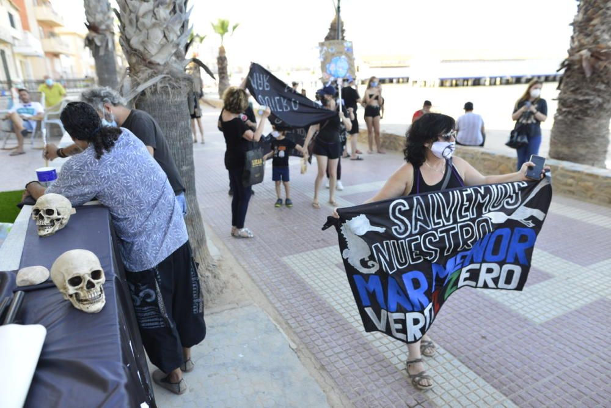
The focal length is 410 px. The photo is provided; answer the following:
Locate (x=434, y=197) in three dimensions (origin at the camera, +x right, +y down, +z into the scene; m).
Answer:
(0.89, -0.04, 2.83)

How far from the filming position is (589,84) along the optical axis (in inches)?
299

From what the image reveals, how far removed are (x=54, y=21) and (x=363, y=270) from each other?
170 feet

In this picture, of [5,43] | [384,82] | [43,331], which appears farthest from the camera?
[384,82]

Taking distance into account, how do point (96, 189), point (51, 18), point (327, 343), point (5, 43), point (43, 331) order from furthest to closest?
point (51, 18) → point (5, 43) → point (327, 343) → point (96, 189) → point (43, 331)

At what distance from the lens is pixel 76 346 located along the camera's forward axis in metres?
1.20

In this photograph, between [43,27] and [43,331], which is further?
[43,27]

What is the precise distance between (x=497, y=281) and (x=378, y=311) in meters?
1.07

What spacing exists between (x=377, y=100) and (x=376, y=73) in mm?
42288

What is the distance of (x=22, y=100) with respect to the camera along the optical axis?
35.3ft

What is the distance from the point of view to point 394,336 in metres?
2.88

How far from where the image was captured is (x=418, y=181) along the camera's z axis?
292 centimetres

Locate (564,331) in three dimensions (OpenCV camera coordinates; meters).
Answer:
(2.26, 1.11, 3.57)

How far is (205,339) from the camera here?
346 centimetres

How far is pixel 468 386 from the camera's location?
117 inches

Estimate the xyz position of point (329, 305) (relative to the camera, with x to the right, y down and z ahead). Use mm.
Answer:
(232, 1000, 4027)

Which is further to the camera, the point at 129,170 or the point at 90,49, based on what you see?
the point at 90,49

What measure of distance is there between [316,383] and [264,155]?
14.7 ft

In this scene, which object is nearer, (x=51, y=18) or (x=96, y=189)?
(x=96, y=189)

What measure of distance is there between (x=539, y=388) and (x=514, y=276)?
81 centimetres

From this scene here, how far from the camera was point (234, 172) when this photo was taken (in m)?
5.35

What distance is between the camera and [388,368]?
10.4 ft

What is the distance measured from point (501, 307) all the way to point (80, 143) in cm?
380
